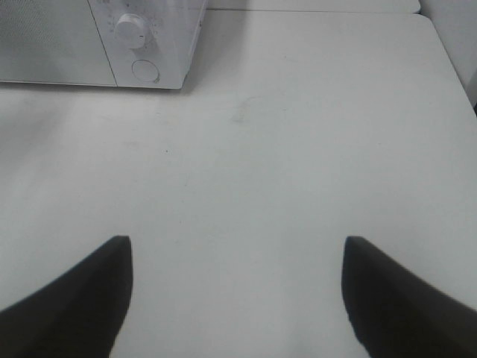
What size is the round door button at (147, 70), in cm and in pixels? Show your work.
Physical span ≈ 3.5 cm
Opposite edges: (132, 70), (158, 70)
Span in pixels = 158 - 132 = 26 px
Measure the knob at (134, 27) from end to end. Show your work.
Physical span ≈ 3.6 cm
Opposite edges: (123, 42), (143, 18)
Span in pixels = √((143 - 123)² + (42 - 18)²) = 31 px
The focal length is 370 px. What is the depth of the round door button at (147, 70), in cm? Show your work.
Depth = focal length · physical span / span in pixels = 370 · 3.5 / 26 = 49.8 cm
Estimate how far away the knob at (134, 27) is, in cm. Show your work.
Depth = focal length · physical span / span in pixels = 370 · 3.6 / 31 = 43.0 cm
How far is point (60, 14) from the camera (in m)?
0.45
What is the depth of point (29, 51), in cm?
49.1
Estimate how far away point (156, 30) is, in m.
0.45
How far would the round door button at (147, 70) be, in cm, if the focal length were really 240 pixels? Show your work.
Depth = focal length · physical span / span in pixels = 240 · 3.5 / 26 = 32.3 cm
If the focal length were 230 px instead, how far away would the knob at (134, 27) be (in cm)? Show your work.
Depth = focal length · physical span / span in pixels = 230 · 3.6 / 31 = 26.7 cm
